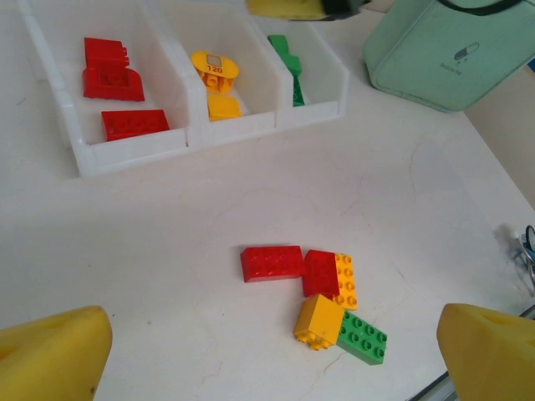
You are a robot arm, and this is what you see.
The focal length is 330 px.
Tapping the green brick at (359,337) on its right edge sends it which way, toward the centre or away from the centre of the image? toward the centre
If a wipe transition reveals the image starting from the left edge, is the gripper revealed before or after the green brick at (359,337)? before
